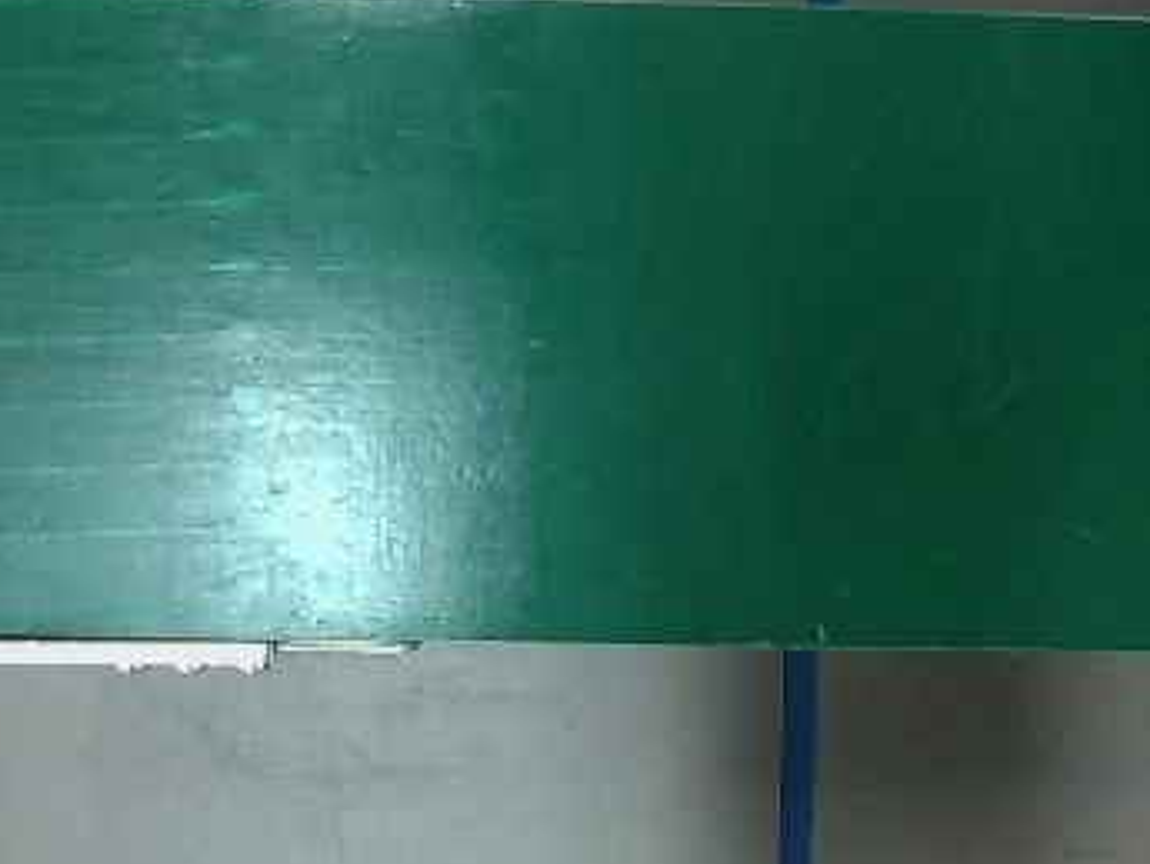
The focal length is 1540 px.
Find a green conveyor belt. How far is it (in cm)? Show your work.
Position in the image: (355, 315)
Edges: (852, 643), (860, 12)
Size in pixels = sqrt((860 - 852)**2 + (643 - 12)**2) = 631 px
Actual size ~ 14.9 cm
Depth = focal length * actual size / size in pixels = 1540 * 14.9 / 631 = 36.4 cm
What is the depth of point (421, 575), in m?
0.37
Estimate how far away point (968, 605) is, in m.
0.38
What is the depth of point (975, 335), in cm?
36.8
